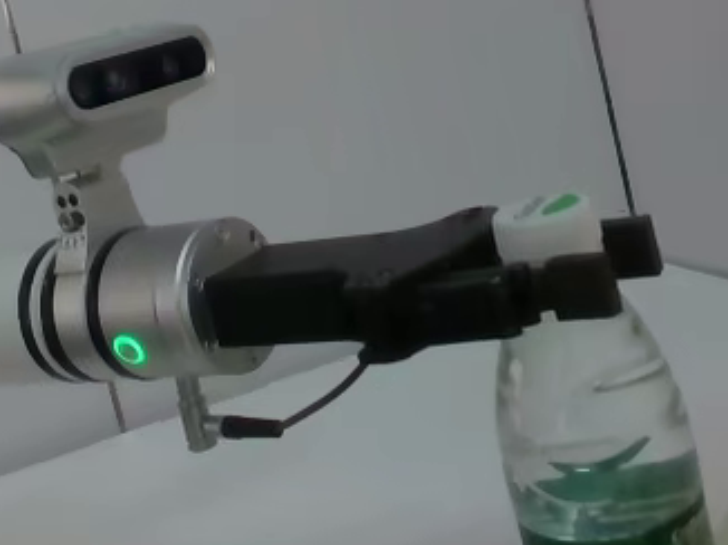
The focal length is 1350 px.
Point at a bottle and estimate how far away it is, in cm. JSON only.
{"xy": [595, 429], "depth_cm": 41.0}
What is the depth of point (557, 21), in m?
1.002
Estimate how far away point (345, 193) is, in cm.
96.5
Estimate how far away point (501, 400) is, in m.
0.441
